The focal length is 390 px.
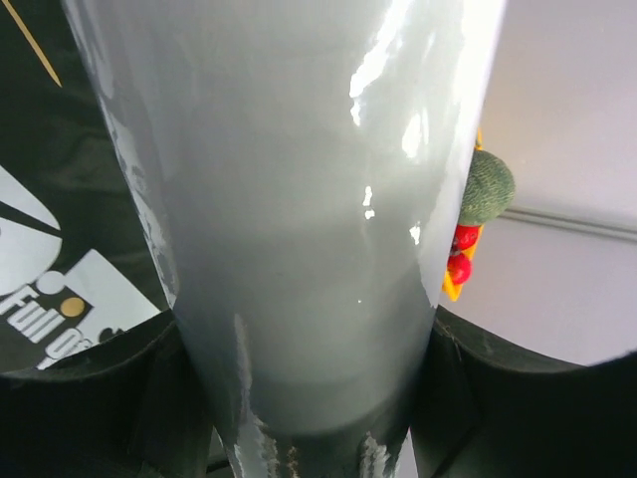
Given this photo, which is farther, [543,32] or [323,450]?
[543,32]

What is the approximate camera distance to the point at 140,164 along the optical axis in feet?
0.201

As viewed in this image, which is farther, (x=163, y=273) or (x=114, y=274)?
(x=114, y=274)

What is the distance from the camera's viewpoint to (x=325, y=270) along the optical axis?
2.56 inches

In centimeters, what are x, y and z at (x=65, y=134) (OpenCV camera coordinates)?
(-13.4, -5.6, 20.4)

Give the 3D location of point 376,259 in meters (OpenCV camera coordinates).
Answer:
(0.010, 0.003, 0.067)

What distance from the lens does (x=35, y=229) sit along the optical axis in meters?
0.203

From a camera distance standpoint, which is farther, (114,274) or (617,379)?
(114,274)

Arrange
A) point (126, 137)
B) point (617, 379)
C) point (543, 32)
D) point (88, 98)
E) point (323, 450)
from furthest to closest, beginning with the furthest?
point (543, 32), point (88, 98), point (323, 450), point (126, 137), point (617, 379)

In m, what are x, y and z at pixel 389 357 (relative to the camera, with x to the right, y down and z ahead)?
(0.015, 0.024, 0.082)

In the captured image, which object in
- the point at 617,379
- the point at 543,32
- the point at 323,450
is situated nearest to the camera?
the point at 617,379

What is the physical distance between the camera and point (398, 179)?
61mm

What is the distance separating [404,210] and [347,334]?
0.084 ft

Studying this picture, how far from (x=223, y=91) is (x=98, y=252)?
0.219m

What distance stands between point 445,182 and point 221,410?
7.3 centimetres

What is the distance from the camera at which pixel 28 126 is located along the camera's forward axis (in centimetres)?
19.1

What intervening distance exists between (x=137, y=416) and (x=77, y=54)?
202 millimetres

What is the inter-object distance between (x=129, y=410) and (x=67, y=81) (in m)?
0.197

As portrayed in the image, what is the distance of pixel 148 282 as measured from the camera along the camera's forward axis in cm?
26.5

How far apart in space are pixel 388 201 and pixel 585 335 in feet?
3.152

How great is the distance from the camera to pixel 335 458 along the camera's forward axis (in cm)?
9.3

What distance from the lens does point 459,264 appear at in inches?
32.03

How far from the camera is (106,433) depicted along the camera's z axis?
0.061 m
